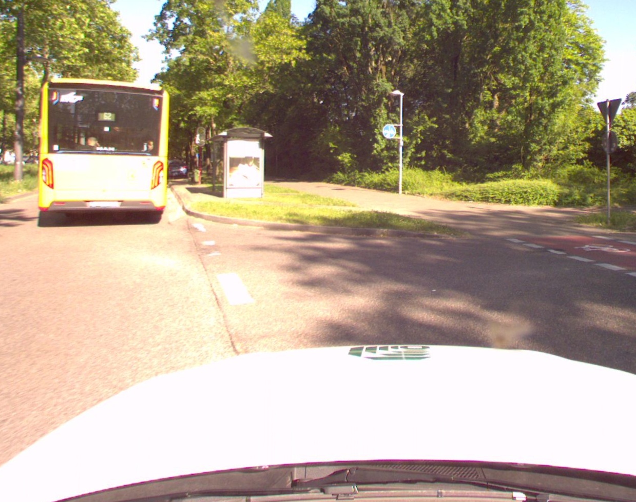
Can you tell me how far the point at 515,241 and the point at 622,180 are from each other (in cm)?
1318

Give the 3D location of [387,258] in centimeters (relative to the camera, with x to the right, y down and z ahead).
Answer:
(112, 10, 786)

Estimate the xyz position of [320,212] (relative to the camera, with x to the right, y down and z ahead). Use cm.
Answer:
(11, -102, 1327)

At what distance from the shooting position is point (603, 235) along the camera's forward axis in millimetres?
10402

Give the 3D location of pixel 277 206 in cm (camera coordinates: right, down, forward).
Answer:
(-112, -134, 1516)

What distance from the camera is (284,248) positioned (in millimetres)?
8961

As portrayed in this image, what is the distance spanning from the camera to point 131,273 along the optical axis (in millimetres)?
7165

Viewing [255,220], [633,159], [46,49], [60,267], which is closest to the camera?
[60,267]

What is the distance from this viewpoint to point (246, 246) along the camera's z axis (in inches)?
363

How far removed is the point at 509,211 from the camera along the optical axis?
14.9 metres

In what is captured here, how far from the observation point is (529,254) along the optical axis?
8.14 metres

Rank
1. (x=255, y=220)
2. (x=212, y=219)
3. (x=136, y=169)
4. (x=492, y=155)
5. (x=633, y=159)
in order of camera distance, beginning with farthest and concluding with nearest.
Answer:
(x=492, y=155) → (x=633, y=159) → (x=212, y=219) → (x=255, y=220) → (x=136, y=169)

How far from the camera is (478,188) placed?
59.9 feet

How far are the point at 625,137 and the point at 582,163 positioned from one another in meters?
2.99

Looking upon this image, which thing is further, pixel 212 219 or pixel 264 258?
pixel 212 219

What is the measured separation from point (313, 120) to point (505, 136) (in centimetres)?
1942

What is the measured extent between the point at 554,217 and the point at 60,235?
12245 mm

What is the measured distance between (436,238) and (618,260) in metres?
3.58

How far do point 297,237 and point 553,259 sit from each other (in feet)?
16.1

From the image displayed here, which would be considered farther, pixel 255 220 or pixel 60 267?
pixel 255 220

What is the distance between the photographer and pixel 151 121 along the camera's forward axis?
1144cm

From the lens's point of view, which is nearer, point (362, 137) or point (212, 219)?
point (212, 219)

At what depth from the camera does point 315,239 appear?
9956 mm
